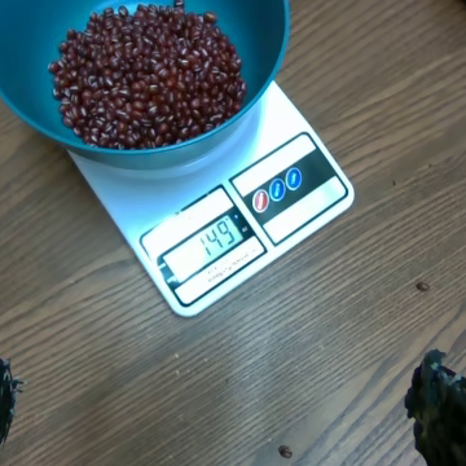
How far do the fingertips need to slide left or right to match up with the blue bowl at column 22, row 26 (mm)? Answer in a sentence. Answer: With respect to the gripper tips, the lateral displacement of the blue bowl at column 22, row 26 is 116 millimeters to the left.
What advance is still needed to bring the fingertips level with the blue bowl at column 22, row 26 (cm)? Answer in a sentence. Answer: Depth-wise, along the approach, the blue bowl at column 22, row 26 lies in front of the fingers by 20.6 centimeters.
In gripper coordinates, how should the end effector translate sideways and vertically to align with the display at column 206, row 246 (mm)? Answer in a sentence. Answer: Aligning the claw with the display at column 206, row 246 in the gripper's frame takes 7 millimeters to the left and 59 millimeters down.
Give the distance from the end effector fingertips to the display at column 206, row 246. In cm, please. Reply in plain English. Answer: Straight-line range from the fingertips to the display at column 206, row 246: 18.8 centimeters.
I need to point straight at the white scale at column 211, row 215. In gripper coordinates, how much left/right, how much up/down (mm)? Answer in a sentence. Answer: The sideways and vertical offset from the gripper's axis to the white scale at column 211, row 215 is 4 millimeters to the left and 41 millimeters down.
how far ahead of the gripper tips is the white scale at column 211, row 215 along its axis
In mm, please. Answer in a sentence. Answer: The forward distance from the fingertips along the approach axis to the white scale at column 211, row 215 is 189 millimeters.
